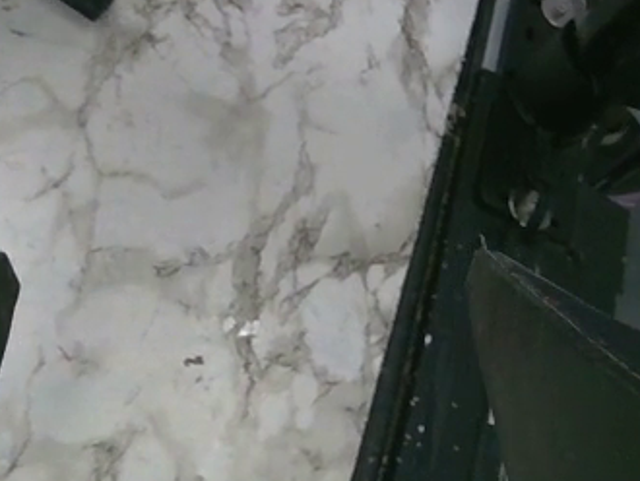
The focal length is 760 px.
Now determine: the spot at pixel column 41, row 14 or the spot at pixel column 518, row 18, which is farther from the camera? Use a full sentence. Of the spot at pixel column 41, row 14 and the spot at pixel column 518, row 18, the one sitting further away is the spot at pixel column 518, row 18.
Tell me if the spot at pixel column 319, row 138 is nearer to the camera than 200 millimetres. No
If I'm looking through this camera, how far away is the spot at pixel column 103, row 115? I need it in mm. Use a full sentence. The camera sees the spot at pixel column 103, row 115 at a depth of 393 millimetres.
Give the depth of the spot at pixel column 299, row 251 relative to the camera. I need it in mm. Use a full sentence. From the lens, the spot at pixel column 299, row 251 is about 413 millimetres away.
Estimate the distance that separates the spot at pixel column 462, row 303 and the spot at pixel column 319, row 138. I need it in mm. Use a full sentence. Going straight from the spot at pixel column 462, row 303 to the spot at pixel column 319, row 138 covers 126 millimetres.
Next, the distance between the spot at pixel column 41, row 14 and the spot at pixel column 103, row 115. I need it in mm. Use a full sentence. Taking depth into account, the spot at pixel column 41, row 14 and the spot at pixel column 103, row 115 are 68 millimetres apart.
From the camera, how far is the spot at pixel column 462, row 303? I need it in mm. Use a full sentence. The camera sees the spot at pixel column 462, row 303 at a depth of 446 millimetres.
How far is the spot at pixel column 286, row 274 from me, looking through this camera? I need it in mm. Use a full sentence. Relative to the camera, the spot at pixel column 286, row 274 sits at a depth of 404 millimetres.
